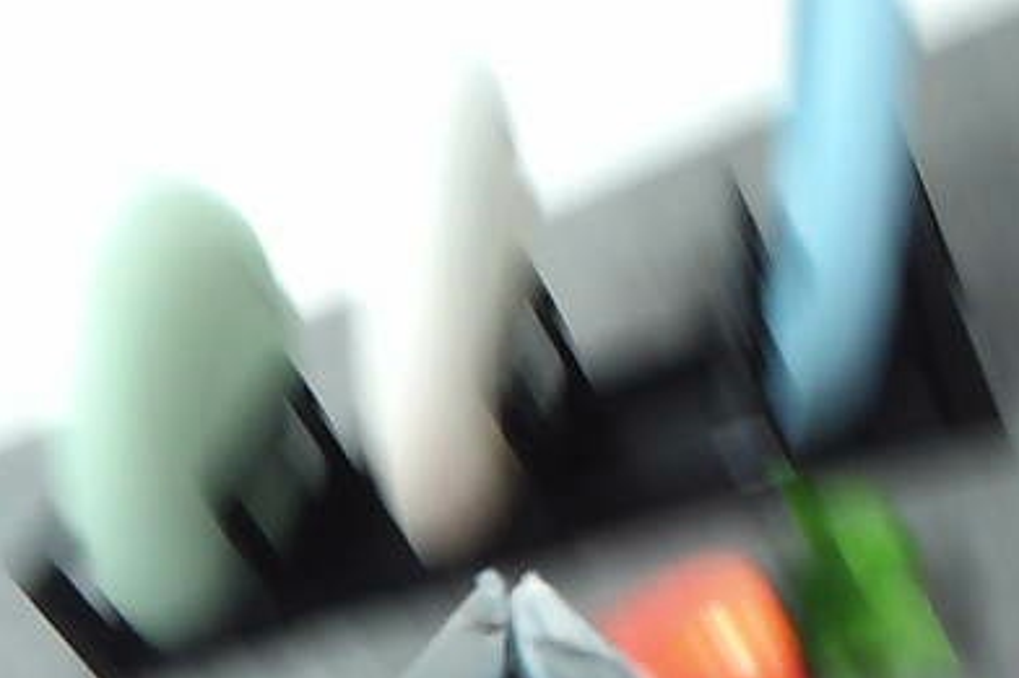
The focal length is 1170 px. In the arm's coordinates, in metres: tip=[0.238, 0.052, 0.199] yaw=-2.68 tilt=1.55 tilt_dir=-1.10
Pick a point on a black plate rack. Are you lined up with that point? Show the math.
Black plate rack: at (632, 419)
Going straight down, the gripper lands: below the picture
Offset right in the picture ≈ -0.008 m
Offset up in the picture ≈ 0.376 m
Picture right, in the arm's axes = (cos(yaw), sin(yaw)) = (cos(-2.68), sin(-2.68)) = (-0.895, -0.445)
Picture up, in the arm's axes = (-sin(yaw), cos(yaw)) = (0.445, -0.895)
Move = offset right · picture right + offset up · picture up = -0.008 · (-0.895, -0.445) + 0.376 · (0.445, -0.895) = (0.174, -0.333) m
Target = tip + move = (0.238, 0.052) + (0.174, -0.333) = (0.412, -0.281) m
Distance to move = √(0.174² + (-0.333)²) = 0.376 m
Lined up (within 0.02 m)? 0.376 ≥ 0.02, so no
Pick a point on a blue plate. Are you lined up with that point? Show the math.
Blue plate: at (846, 157)
Going straight down, the gripper lands: below the picture
Offset right in the picture ≈ 0.085 m
Offset up in the picture ≈ 0.193 m
Picture right, in the arm's axes = (cos(yaw), sin(yaw)) = (cos(-2.68), sin(-2.68)) = (-0.895, -0.445)
Picture up, in the arm's axes = (-sin(yaw), cos(yaw)) = (0.445, -0.895)
Move = offset right · picture right + offset up · picture up = 0.085 · (-0.895, -0.445) + 0.193 · (0.445, -0.895) = (0.010, -0.211) m
Target = tip + move = (0.238, 0.052) + (0.010, -0.211) = (0.248, -0.159) m
Distance to move = √(0.010² + (-0.211)²) = 0.211 m
Lined up (within 0.02 m)? 0.211 ≥ 0.02, so no
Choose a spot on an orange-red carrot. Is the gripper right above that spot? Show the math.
Orange-red carrot: at (716, 653)
Going straight down, the gripper lands: below the picture
Offset right in the picture ≈ 0.002 m
Offset up in the picture ≈ 0.168 m
Picture right, in the arm's axes = (cos(yaw), sin(yaw)) = (cos(-2.68), sin(-2.68)) = (-0.895, -0.445)
Picture up, in the arm's axes = (-sin(yaw), cos(yaw)) = (0.445, -0.895)
Move = offset right · picture right + offset up · picture up = 0.002 · (-0.895, -0.445) + 0.168 · (0.445, -0.895) = (0.073, -0.151) m
Target = tip + move = (0.238, 0.052) + (0.073, -0.151) = (0.311, -0.099) m
Distance to move = √(0.073² + (-0.151)²) = 0.168 m
Lined up (within 0.02 m)? 0.168 ≥ 0.02, so no
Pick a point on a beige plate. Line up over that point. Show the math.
Beige plate: at (453, 354)
Going straight down, the gripper lands: below the picture
Offset right in the picture ≈ -0.044 m
Offset up in the picture ≈ 0.254 m
Picture right, in the arm's axes = (cos(yaw), sin(yaw)) = (cos(-2.68), sin(-2.68)) = (-0.895, -0.445)
Picture up, in the arm's axes = (-sin(yaw), cos(yaw)) = (0.445, -0.895)
Move = offset right · picture right + offset up · picture up = -0.044 · (-0.895, -0.445) + 0.254 · (0.445, -0.895) = (0.152, -0.208) m
Target = tip + move = (0.238, 0.052) + (0.152, -0.208) = (0.390, -0.156) m
Distance to move = √(0.152² + (-0.208)²) = 0.258 m
Lined up before moving (within 0.02 m)? 0.258 ≥ 0.02, so no
